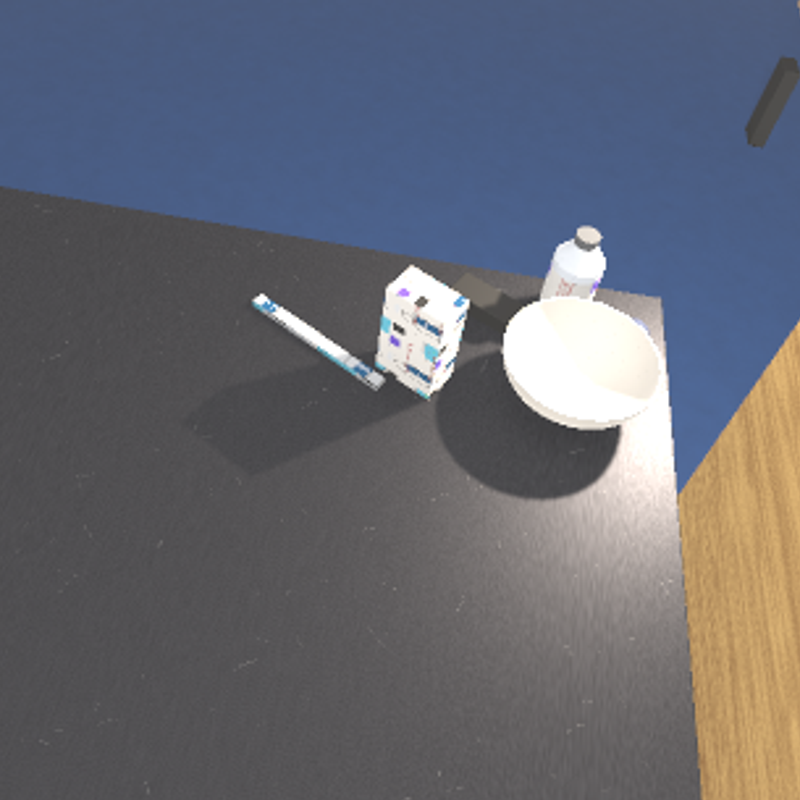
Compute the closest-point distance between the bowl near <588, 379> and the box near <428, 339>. 2.0 inches
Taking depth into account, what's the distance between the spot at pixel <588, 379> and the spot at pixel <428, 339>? 9.4 inches
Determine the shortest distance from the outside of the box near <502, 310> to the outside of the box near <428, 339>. 4.0 inches
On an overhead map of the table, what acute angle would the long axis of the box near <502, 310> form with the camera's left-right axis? 36°
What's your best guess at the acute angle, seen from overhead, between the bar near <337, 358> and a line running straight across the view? 38°
